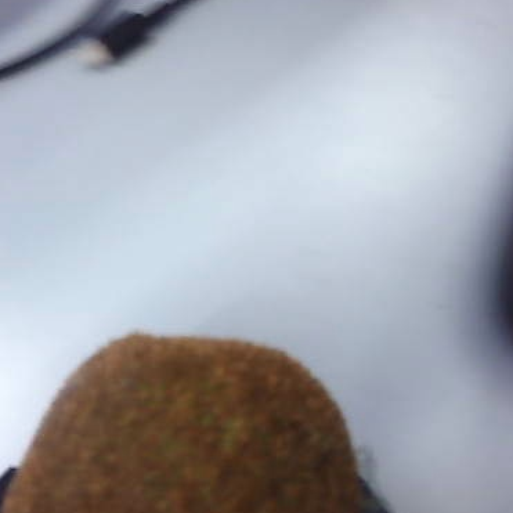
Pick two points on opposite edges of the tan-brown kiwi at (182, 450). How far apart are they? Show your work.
Actual size ≈ 4.2 cm
Edges: (29, 450), (351, 450)
Size in the image = 351 − 29 = 322 px
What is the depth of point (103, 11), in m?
0.230
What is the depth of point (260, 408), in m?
0.077
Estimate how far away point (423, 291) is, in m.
0.149
